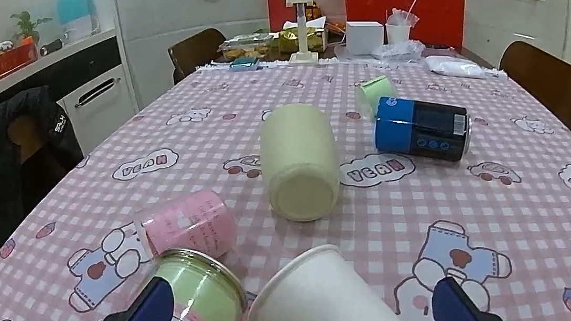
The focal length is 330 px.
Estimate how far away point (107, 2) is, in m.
1.162
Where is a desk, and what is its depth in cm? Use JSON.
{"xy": [539, 225], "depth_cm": 26.7}
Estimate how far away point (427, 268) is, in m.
0.246
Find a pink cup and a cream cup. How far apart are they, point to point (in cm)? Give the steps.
Pink cup: at (192, 220), depth: about 23.0 cm
Cream cup: at (299, 163), depth: about 26.5 cm
Offset in the image plane: about 9.1 cm
Depth offset = 26.5 - 23.0 = 3.5 cm
Straight-line distance = sqrt(offset in the image plane^2 + depth offset^2) = sqrt(9.1^2 + 3.5^2) = 9.7 cm
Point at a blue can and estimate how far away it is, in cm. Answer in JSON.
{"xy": [420, 129], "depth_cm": 34.9}
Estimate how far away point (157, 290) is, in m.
0.099
